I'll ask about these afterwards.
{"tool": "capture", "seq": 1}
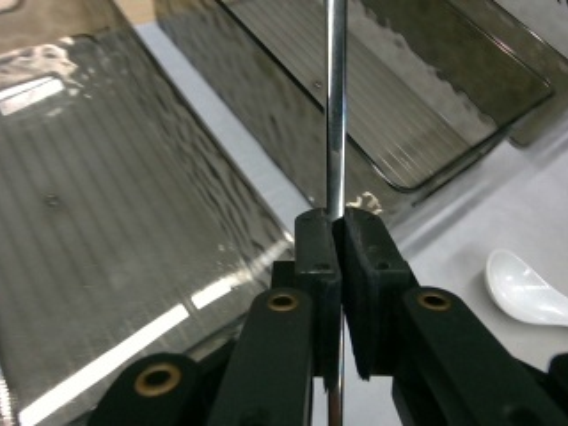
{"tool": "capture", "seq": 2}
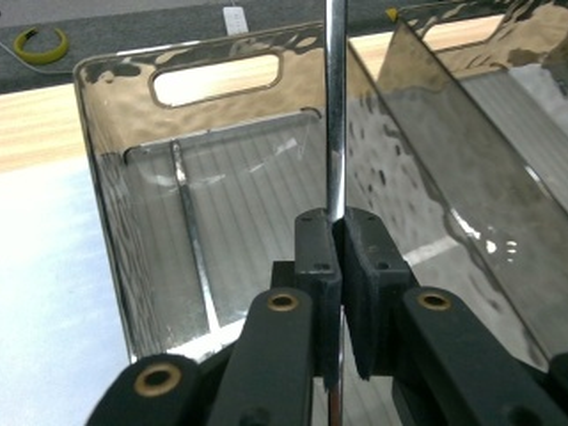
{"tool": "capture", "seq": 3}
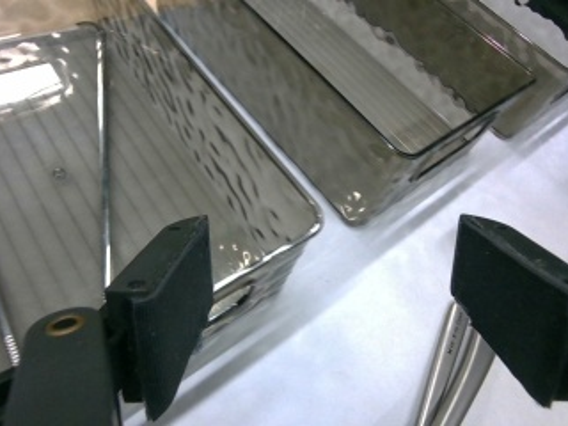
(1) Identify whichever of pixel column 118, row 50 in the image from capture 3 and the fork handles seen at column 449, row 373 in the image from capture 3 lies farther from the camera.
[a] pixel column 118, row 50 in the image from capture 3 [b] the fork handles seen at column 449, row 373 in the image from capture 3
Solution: [a]
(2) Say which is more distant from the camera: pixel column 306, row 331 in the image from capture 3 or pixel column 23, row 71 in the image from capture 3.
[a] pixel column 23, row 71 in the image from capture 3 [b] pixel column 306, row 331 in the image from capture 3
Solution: [a]
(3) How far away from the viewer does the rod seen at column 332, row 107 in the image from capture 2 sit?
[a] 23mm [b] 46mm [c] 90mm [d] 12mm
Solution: [c]
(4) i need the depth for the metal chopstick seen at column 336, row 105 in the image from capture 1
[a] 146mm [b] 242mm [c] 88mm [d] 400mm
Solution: [c]
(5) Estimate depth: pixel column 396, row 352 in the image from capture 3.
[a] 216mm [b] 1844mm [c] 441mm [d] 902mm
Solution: [a]
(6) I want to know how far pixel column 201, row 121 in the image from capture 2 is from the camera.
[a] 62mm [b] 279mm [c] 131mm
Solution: [b]
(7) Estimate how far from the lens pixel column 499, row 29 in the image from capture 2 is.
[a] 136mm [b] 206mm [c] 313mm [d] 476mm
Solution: [c]
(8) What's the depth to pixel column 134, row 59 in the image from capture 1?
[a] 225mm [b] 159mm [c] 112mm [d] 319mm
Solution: [a]
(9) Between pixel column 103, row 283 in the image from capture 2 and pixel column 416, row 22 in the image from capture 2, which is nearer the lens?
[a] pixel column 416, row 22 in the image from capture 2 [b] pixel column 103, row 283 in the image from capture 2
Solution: [b]
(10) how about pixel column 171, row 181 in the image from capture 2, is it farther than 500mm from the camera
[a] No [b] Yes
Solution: [a]
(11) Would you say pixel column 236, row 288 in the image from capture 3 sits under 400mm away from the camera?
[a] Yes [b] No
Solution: [a]
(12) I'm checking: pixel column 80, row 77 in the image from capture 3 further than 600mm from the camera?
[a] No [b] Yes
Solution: [a]
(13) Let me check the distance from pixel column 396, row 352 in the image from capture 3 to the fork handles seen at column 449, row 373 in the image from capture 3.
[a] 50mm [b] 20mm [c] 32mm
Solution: [c]
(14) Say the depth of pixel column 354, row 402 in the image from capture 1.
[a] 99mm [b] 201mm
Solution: [b]
